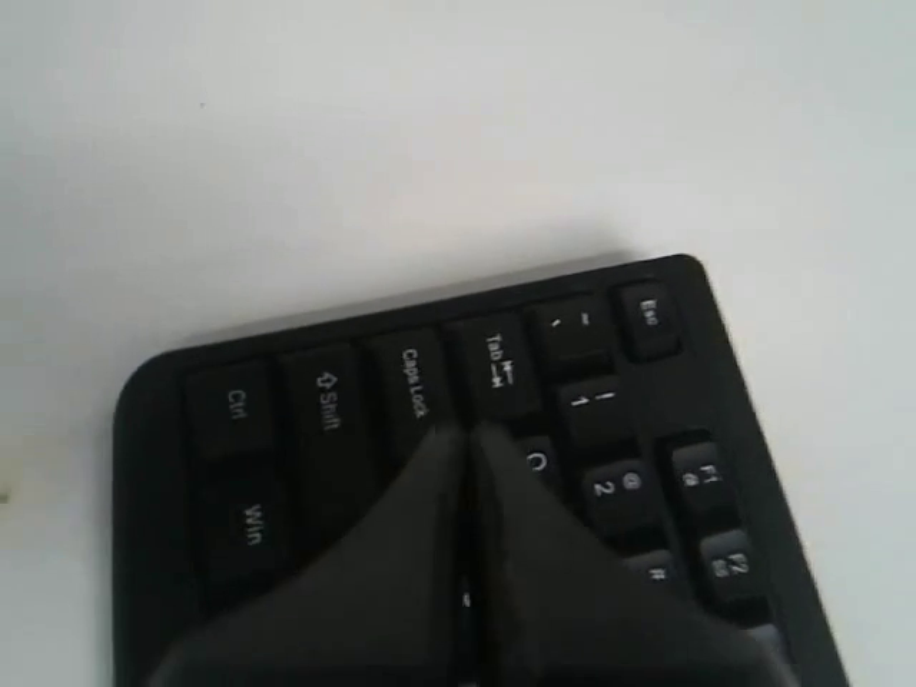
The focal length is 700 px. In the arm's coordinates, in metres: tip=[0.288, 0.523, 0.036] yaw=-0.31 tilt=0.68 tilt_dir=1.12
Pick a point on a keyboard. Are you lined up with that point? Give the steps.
Keyboard: pixel (259, 444)
Going straight down, the gripper lands at: (437, 521)
Gap right in the image ≈ -0.039 m
Gap up in the image ≈ 0.015 m
Image right, in the arm's axes = (cos(yaw), sin(yaw)) = (cos(-0.31), sin(-0.31)) = (0.952, -0.305)
Image up, in the arm's axes = (-sin(yaw), cos(yaw)) = (0.305, 0.952)
Move = gap right × image right + gap up × image up = -0.039 × (0.952, -0.305) + 0.015 × (0.305, 0.952) = (-0.033, 0.026) m
Goal = tip + move = (0.288, 0.523) + (-0.033, 0.026) = (0.255, 0.549) m
Distance to move = √((-0.033)² + 0.026²) = 0.042 m
Lined up (within 0.02 m)? 0.042 ≥ 0.02, so no
